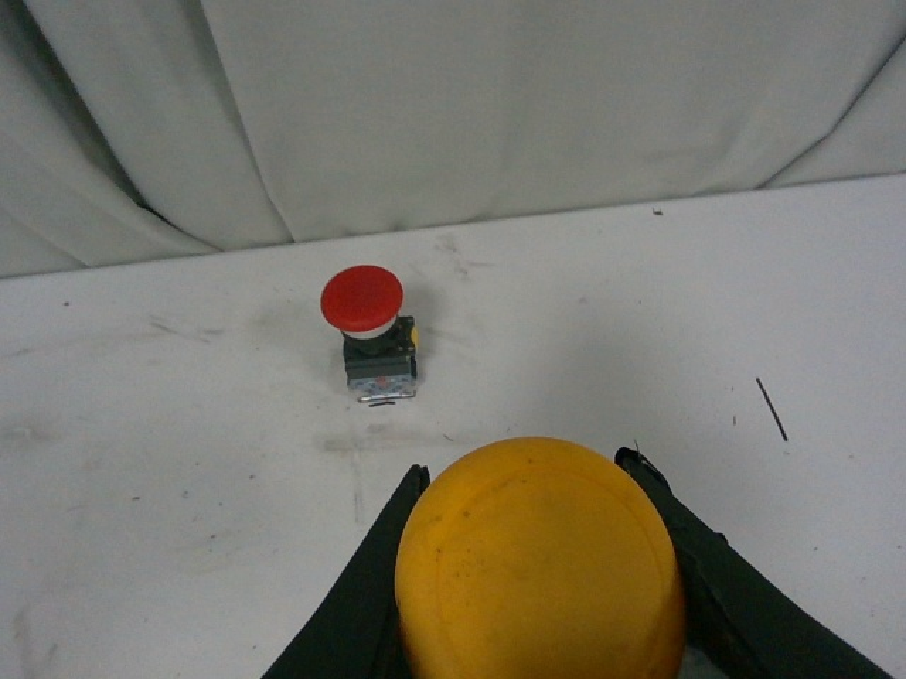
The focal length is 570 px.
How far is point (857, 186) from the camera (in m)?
0.39
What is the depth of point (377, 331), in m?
0.26
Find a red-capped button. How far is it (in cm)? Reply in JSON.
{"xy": [363, 297], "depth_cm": 25.7}
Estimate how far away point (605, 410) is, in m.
0.30
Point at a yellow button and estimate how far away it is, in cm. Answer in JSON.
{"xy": [540, 572], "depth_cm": 6.6}
